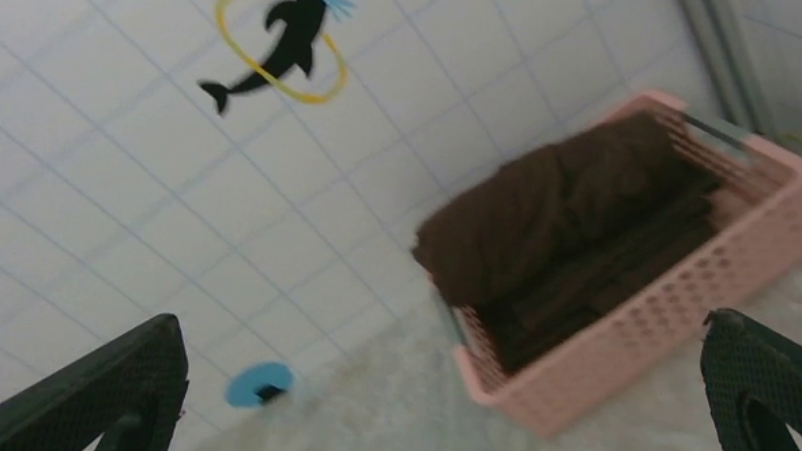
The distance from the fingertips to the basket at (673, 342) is 0.391 m.
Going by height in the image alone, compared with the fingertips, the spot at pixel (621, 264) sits higher.
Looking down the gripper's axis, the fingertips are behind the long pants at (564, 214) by 0.341 m.
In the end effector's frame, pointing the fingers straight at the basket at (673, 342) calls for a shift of 0.186 m to the right and 0.248 m down.
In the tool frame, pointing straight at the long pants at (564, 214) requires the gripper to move down.
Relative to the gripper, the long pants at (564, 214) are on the right.
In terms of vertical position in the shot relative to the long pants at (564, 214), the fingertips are further down.
